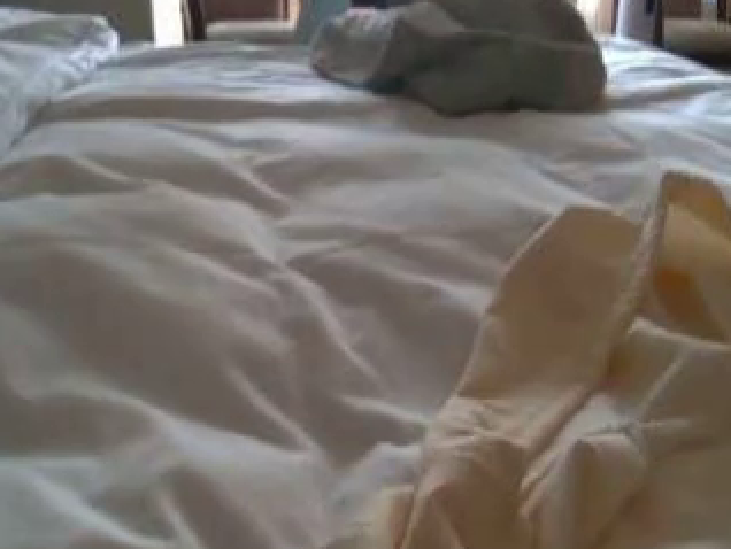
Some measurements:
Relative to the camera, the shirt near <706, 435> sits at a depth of 33.2 centimetres.
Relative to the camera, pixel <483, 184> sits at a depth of 64.0 centimetres.
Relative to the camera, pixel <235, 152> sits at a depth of 73.7 centimetres.
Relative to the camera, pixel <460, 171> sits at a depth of 68.0 centimetres.
